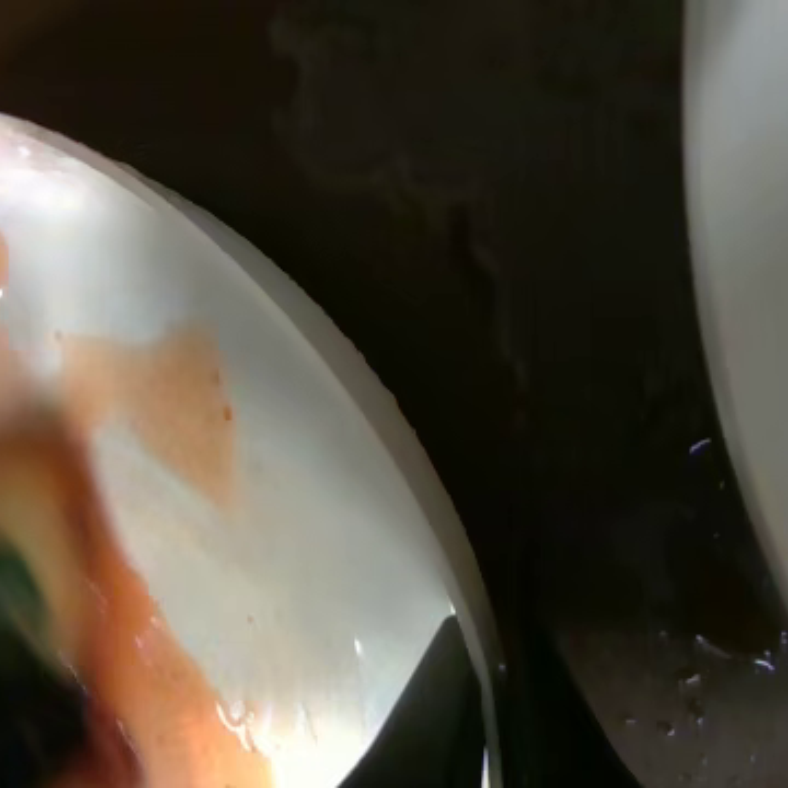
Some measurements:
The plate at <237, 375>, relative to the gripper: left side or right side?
Left

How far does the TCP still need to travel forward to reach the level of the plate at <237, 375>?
2.7 centimetres

